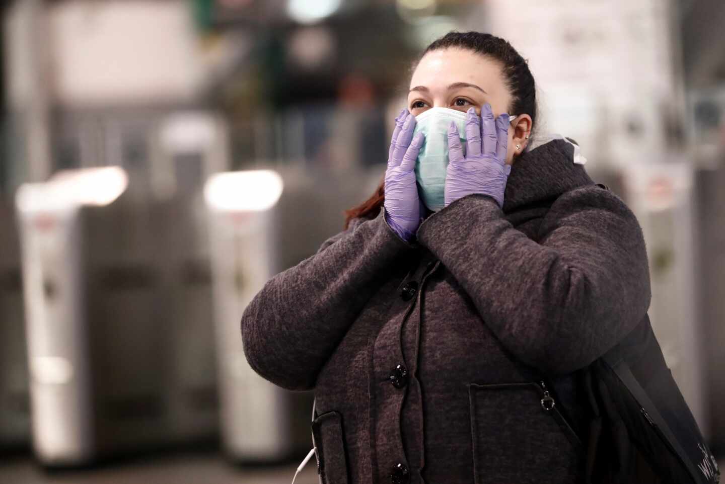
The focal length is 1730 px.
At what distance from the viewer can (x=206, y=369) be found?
11.1m

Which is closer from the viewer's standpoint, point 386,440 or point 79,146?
point 386,440

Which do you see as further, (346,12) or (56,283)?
(346,12)

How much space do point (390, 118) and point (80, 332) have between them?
2624mm

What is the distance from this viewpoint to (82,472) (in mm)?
10227

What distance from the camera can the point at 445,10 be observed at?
13.7 meters

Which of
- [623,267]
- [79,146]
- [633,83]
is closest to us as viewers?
[623,267]

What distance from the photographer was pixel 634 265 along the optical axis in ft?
8.88

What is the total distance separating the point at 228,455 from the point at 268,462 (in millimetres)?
495

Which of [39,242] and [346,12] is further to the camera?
[346,12]

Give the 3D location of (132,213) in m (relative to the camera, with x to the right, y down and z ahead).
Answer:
(-1.48, -0.18, 11.13)

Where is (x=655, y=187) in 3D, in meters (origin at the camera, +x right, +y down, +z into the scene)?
(1.57, -0.29, 9.27)

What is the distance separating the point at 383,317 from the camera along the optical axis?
2971mm

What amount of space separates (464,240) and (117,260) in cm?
857

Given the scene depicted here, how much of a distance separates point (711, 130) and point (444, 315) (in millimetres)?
7789

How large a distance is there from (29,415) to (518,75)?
8.62 meters

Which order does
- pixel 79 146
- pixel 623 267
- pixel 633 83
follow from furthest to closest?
1. pixel 79 146
2. pixel 633 83
3. pixel 623 267

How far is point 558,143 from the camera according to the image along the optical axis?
305 cm

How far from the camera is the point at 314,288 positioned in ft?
9.87

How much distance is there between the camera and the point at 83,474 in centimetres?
1016

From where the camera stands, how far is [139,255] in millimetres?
11133

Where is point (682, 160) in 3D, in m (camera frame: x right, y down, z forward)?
(1.73, -0.44, 9.34)

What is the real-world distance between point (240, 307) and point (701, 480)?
7123mm
